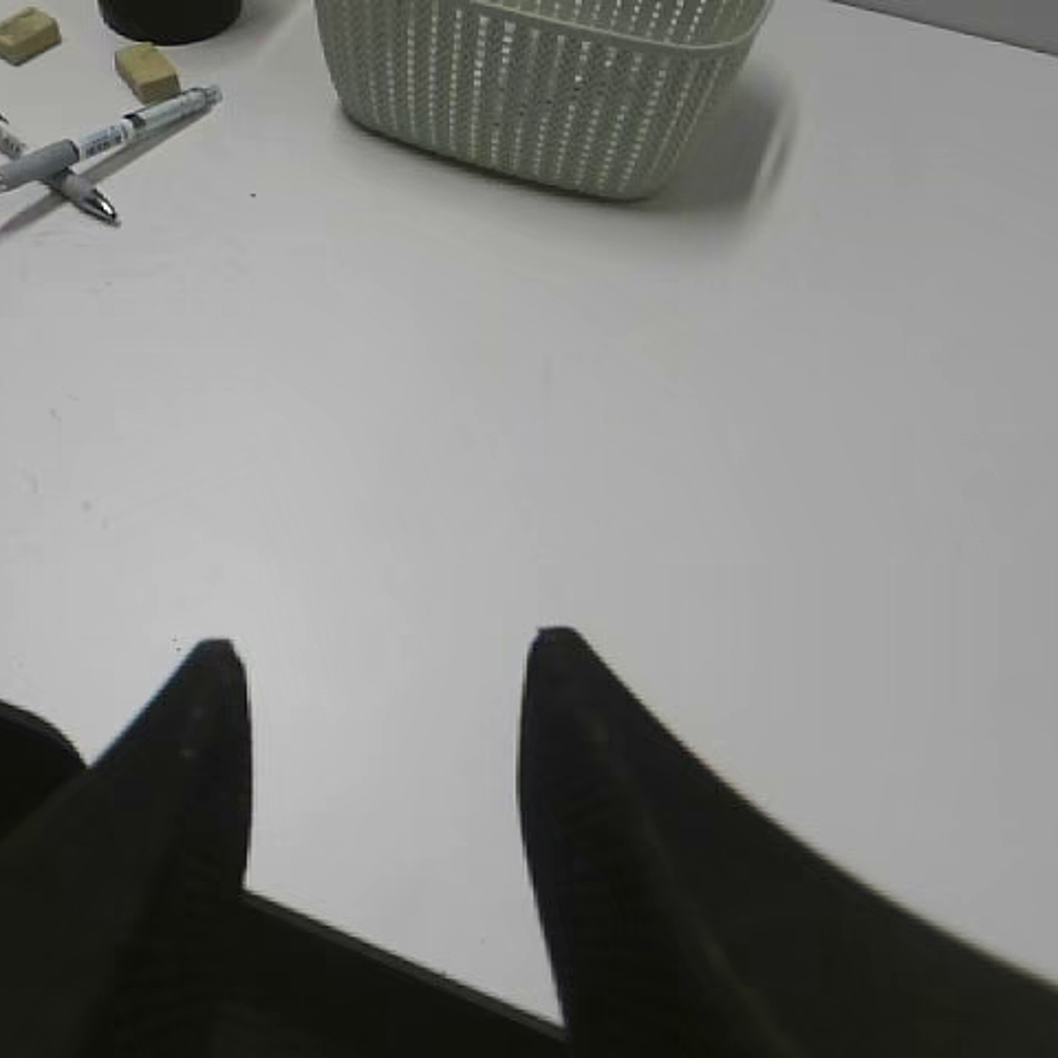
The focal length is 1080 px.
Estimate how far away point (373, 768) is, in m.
0.353
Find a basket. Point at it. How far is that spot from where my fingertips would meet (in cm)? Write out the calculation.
Where the fingertips would meet: at (390, 715), depth: about 12.1 cm
Basket: at (541, 80), depth: about 47.3 cm
Ahead = object depth - fingertip depth = 47.3 - 12.1 = 35.2 cm
Right of the fingertips: about 6.2 cm
Down from the fingertips: about -20.3 cm
Straight-line distance = sqrt(ahead^2 + right^2 + down^2) = sqrt(35.2^2 + 6.2^2 + (-20.3)^2) = 41.1 cm
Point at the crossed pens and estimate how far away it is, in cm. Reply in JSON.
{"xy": [67, 157], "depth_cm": 49.7}
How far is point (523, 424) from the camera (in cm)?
43.9
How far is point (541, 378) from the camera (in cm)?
45.4
